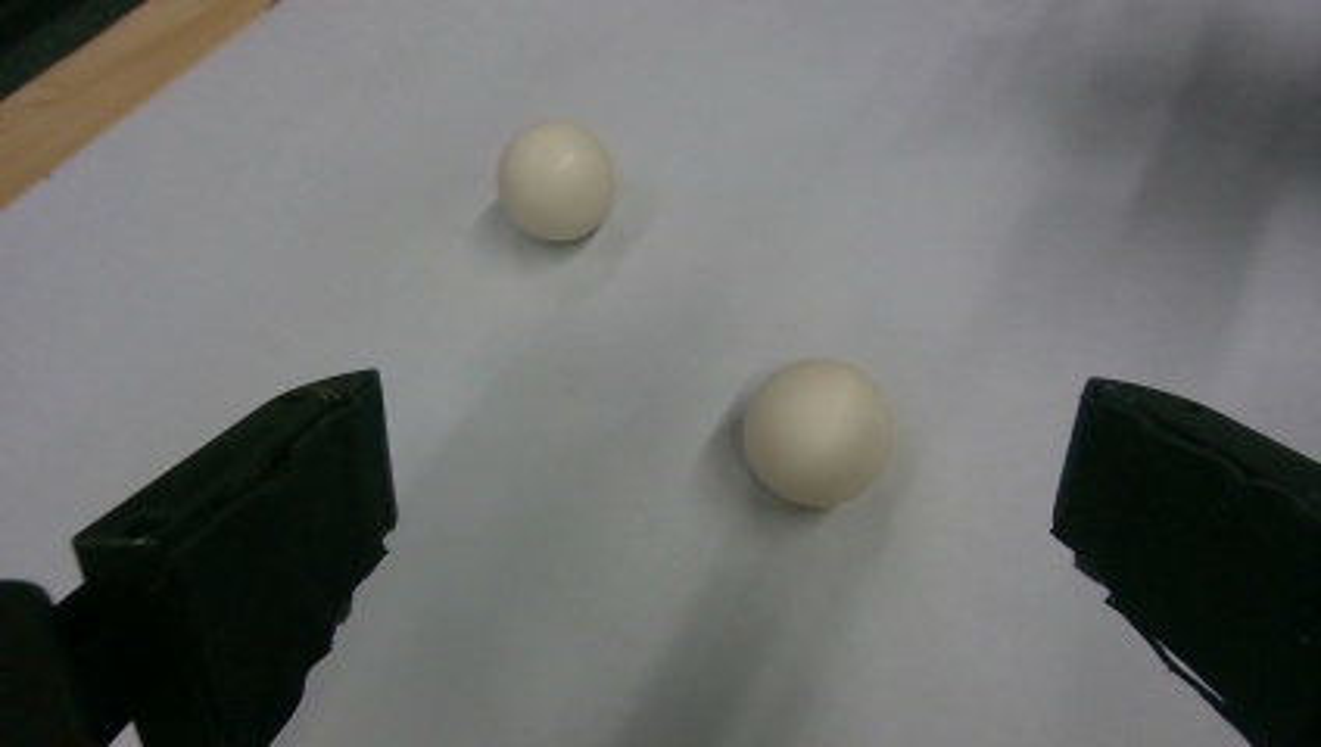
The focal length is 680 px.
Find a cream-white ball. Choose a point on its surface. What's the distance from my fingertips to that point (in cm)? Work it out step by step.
Where the fingertips would meet: pixel (718, 419), depth ~ 11.4 cm
Cream-white ball: pixel (556, 169), depth ~ 21.6 cm
Forward = object depth - fingertip depth = 21.6 - 11.4 = 10.2 cm
Right of the fingertips ~ -4.3 cm
Down from the fingertips ~ -7.3 cm
Distance = sqrt(forward**2 + right**2 + down**2) = sqrt(10.2**2 + (-4.3)**2 + (-7.3)**2) = 13.3 cm
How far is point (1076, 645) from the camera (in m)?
0.177
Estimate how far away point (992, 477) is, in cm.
19.9
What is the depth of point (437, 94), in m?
0.285
